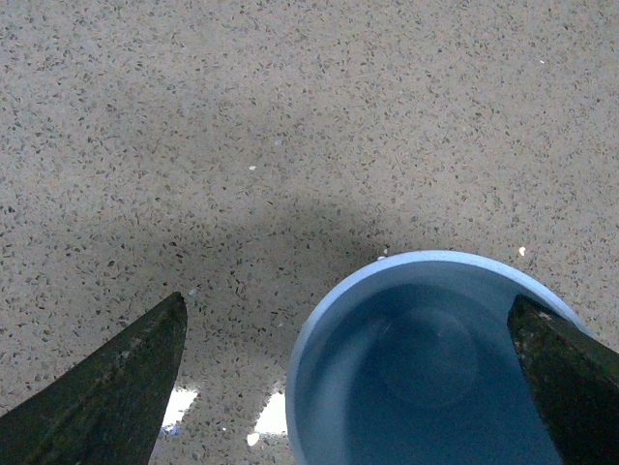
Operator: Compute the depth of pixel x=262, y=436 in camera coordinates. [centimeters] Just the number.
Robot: 18.2
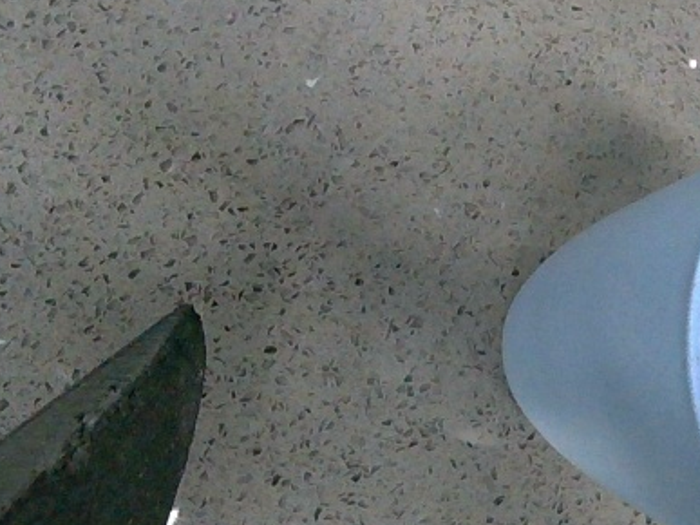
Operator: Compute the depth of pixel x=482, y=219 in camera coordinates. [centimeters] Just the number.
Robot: 20.2
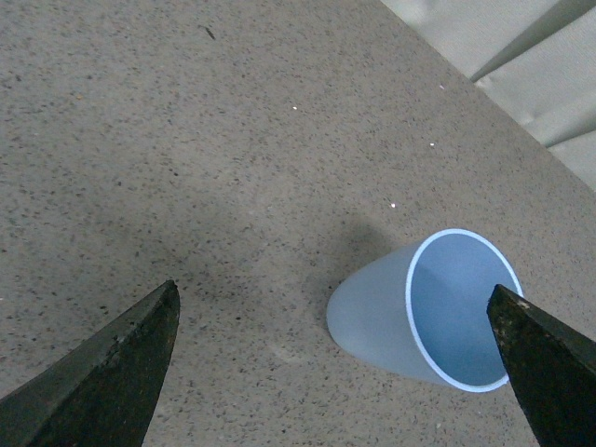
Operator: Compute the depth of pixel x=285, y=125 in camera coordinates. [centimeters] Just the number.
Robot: 29.6
